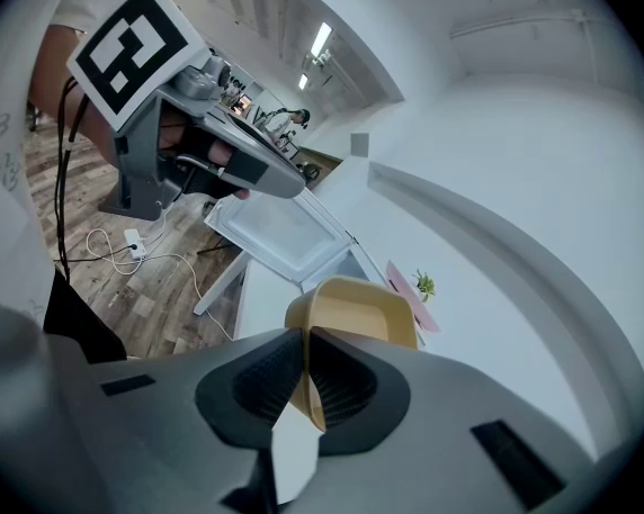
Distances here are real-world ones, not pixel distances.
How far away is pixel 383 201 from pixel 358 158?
0.587 meters

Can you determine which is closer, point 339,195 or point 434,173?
point 434,173

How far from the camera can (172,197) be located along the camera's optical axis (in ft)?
0.338

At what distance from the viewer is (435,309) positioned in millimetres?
638

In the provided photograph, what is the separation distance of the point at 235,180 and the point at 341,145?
105.85 inches

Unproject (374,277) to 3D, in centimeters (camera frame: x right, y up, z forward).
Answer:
(13.4, -5.3, 43.1)

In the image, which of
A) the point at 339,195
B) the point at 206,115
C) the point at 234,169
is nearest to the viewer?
the point at 206,115

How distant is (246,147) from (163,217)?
1.573 meters

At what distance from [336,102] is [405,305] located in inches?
218.40

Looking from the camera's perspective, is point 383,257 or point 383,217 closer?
point 383,257

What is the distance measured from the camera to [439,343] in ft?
1.840

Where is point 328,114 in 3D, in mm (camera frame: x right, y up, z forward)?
(280, 4338, 4171)

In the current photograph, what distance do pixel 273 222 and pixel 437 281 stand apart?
2.367ft

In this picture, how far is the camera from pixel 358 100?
2.799m

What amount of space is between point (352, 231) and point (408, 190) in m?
0.488

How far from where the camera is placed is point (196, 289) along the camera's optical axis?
3.252 ft

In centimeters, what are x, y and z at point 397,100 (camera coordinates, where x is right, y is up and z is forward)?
(76.2, 145.1, 117.0)

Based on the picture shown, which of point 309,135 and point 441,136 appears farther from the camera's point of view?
point 309,135

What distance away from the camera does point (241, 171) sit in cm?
10.3

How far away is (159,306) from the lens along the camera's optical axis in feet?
2.341

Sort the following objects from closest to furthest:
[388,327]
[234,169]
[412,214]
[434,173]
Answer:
[234,169], [388,327], [434,173], [412,214]

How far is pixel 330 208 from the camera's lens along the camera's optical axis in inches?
58.85

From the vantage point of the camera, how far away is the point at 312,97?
383.6 cm
